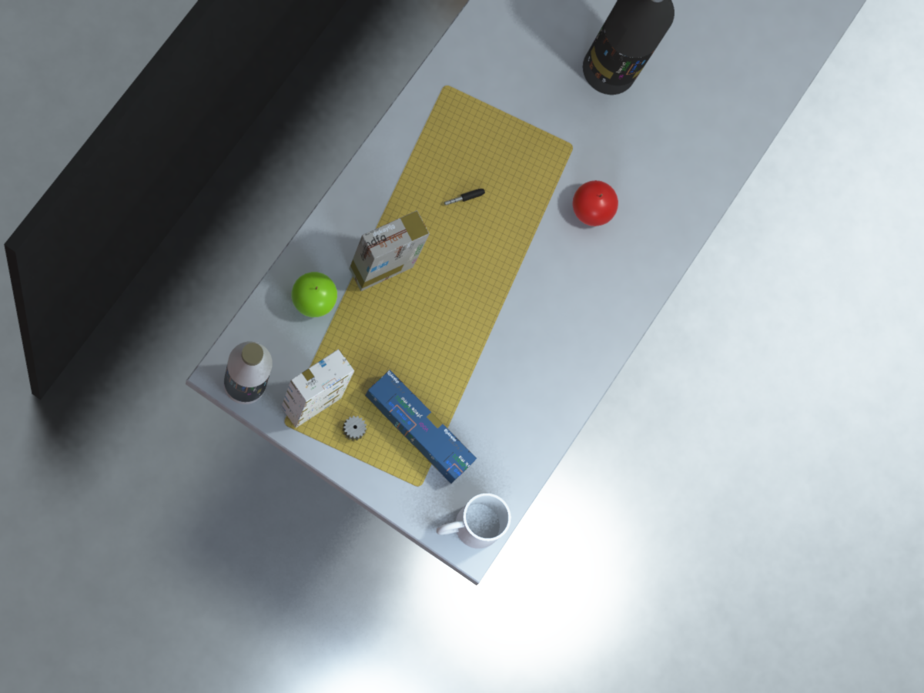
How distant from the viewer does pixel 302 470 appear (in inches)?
151.92

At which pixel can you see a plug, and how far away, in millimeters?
(467, 196), 3120 millimeters

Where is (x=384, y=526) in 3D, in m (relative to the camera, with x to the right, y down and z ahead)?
(-0.147, 0.342, 3.858)

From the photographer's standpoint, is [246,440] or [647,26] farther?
[246,440]

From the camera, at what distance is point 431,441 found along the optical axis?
9.800 ft

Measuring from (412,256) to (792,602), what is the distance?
1344mm

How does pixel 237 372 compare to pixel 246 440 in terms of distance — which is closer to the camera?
pixel 237 372

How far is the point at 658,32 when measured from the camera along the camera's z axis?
2.992m

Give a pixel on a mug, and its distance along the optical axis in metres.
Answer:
(480, 521), 3.007 metres

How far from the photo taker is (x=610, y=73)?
3.139m

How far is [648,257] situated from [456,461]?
18.24 inches

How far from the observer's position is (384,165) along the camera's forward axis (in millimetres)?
3124

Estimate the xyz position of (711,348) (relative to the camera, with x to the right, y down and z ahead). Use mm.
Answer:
(499, 4, 4054)

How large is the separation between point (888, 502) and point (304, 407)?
1600 mm

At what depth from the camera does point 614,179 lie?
318.1 centimetres

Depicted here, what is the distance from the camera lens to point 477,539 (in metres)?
2.933

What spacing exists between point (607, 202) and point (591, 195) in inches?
1.00

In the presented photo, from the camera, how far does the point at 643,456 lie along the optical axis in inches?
156.50

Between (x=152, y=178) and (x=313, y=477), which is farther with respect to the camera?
(x=313, y=477)
